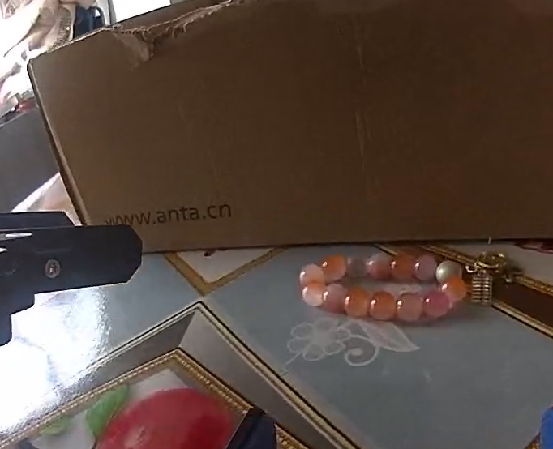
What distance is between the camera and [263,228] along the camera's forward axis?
0.746 feet

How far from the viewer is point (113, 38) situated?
0.642 feet

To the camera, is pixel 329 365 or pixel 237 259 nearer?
pixel 329 365

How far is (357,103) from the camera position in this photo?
18.2cm

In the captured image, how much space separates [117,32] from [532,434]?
0.212 metres

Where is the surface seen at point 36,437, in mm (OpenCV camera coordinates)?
(-97, 74, 163)

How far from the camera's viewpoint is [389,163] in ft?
0.627

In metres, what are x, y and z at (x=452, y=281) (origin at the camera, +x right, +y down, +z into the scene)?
(0.063, 0.020, 0.171)

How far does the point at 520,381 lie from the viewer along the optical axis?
132 millimetres

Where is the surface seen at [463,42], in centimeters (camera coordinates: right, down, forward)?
(6.1, -6.5, 15.7)

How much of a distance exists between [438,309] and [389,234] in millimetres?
51

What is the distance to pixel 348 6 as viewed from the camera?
163mm

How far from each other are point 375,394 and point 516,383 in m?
0.044

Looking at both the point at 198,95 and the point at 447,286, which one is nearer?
the point at 447,286

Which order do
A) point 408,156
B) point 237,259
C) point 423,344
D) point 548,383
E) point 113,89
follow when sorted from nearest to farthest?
point 548,383 < point 423,344 < point 408,156 < point 113,89 < point 237,259

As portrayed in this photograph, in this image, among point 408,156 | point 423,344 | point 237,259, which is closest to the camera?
point 423,344

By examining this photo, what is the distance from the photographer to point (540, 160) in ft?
0.557

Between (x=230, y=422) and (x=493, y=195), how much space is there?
13.1cm

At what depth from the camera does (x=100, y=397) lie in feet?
0.568

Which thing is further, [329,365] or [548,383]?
[329,365]

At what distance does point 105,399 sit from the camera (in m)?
0.171

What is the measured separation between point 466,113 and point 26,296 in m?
0.156

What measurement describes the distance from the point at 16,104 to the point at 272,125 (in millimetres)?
1614
